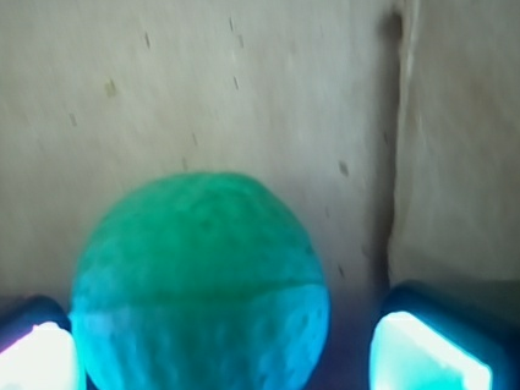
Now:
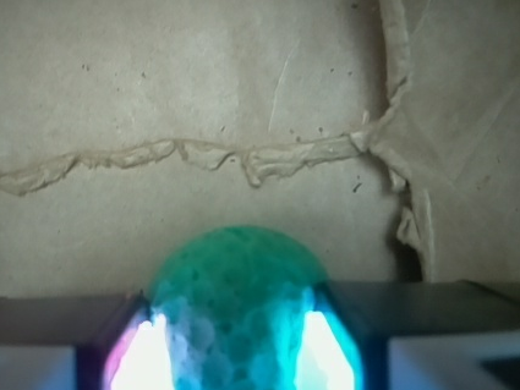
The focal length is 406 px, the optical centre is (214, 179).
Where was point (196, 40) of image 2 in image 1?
out of view
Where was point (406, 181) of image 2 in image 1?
out of view
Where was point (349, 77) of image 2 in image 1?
out of view
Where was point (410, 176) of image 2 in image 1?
out of view
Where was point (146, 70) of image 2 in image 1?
out of view
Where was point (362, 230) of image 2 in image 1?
[355, 9]
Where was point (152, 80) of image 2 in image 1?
out of view
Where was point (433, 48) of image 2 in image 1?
out of view
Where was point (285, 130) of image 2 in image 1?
out of view
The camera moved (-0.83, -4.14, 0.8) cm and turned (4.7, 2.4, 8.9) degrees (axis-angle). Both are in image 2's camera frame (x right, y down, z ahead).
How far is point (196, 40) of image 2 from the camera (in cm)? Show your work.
Match in image 1: out of view, so can't triangulate
Depth ≈ 7.8 cm
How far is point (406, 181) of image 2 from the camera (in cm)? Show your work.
Match in image 1: out of view, so can't triangulate
Depth ≈ 7.4 cm
